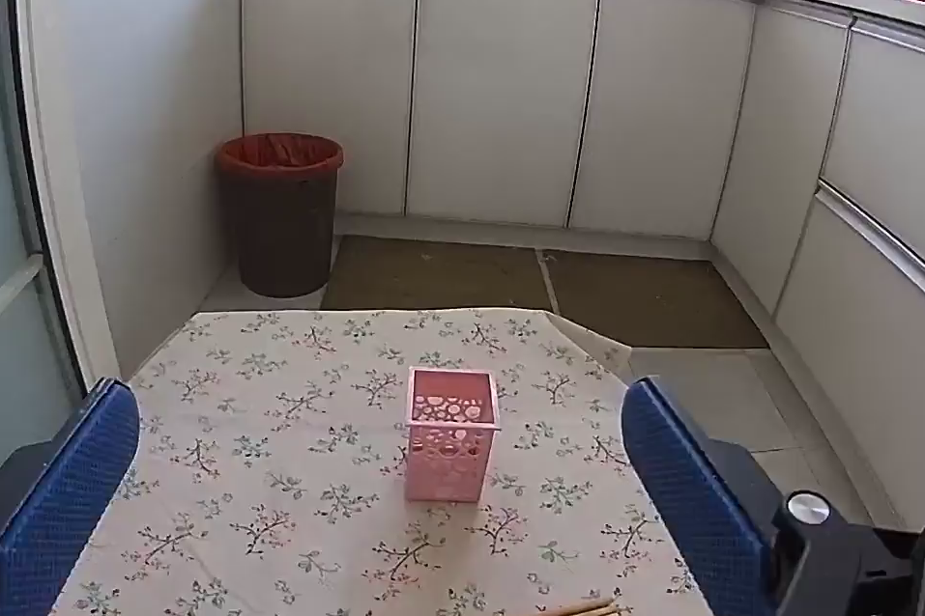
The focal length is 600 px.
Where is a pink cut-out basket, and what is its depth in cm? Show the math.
Location: (450, 406)
Opposite edges: (409, 434), (493, 436)
Size in the image = √((493 − 409)² + (436 − 434)²) = 84 px
Physical size ≈ 6.9 cm
Distance = focal length × physical size / size in the image = 600 × 6.9 / 84 = 49.3 cm
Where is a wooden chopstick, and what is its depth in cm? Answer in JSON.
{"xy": [553, 615], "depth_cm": 38.1}
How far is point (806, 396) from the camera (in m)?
0.924
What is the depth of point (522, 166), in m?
1.379
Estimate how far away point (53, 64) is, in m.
0.463
